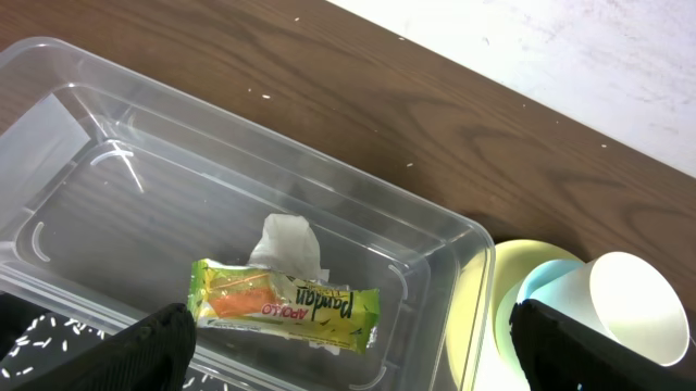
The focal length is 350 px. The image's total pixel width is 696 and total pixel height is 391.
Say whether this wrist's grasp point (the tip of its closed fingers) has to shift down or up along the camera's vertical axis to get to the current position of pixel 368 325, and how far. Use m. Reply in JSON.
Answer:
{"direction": "down", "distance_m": 0.053}

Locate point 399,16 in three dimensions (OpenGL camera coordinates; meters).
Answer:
(0.058, 0.215, -0.421)

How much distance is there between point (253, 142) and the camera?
0.240 m

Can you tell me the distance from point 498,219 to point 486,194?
0.094 ft

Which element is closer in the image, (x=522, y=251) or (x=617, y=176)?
(x=522, y=251)

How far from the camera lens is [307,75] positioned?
1.259 ft

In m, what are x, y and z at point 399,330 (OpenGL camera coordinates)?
(0.040, -0.110, -0.287)

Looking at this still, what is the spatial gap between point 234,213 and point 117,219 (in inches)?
3.50

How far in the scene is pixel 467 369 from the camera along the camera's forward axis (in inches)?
7.65

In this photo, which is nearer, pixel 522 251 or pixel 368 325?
pixel 368 325

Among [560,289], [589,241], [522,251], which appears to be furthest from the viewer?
[589,241]

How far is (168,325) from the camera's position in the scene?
0.272 ft

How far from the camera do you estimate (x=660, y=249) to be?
387mm

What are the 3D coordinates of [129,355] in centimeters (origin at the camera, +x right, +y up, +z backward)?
(-4.4, -3.2, -6.9)

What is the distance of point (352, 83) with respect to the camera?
1.288 feet

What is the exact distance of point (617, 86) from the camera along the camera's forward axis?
1.287 feet

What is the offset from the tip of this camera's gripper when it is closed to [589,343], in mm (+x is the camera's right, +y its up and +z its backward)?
(47, 5, 28)

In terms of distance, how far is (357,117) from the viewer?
0.374m

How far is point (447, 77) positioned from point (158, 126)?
0.321 m

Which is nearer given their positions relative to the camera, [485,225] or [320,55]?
[485,225]

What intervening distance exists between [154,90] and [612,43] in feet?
1.401

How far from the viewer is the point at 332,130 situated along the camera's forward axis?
0.360 m

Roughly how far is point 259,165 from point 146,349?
0.203 meters

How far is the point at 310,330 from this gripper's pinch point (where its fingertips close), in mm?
154

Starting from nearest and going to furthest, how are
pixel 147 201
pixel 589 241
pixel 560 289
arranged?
1. pixel 560 289
2. pixel 147 201
3. pixel 589 241

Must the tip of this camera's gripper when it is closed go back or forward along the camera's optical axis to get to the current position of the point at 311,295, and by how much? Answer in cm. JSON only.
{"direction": "forward", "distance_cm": 14.7}

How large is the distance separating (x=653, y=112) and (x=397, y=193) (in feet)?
1.217
